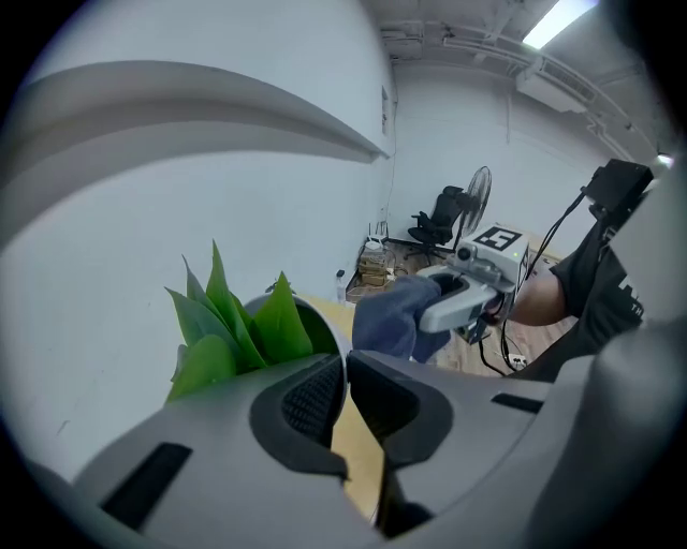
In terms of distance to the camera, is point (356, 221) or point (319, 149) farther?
point (356, 221)

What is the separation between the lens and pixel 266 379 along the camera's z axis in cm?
6.5

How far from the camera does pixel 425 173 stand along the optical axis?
1969 millimetres

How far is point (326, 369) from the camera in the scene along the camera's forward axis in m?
0.09

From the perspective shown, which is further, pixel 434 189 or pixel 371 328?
pixel 434 189

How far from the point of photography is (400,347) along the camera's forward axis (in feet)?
0.44

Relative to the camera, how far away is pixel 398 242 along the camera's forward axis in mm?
2592

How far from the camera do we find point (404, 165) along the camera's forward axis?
6.768 ft

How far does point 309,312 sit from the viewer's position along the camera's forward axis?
11.7cm

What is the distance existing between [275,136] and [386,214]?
229.4 centimetres

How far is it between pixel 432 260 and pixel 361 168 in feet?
5.09

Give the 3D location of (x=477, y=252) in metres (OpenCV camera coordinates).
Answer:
(0.173, -0.027, 0.175)

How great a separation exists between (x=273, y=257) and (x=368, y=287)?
1.26m

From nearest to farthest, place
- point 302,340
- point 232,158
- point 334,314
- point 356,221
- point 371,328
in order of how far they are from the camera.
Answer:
1. point 302,340
2. point 371,328
3. point 232,158
4. point 334,314
5. point 356,221

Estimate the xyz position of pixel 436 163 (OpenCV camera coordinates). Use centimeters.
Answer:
(129.4, -155.0, 184.2)

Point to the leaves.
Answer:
(231,323)

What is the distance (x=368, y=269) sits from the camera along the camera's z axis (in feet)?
5.89

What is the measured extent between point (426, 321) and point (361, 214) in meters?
1.71
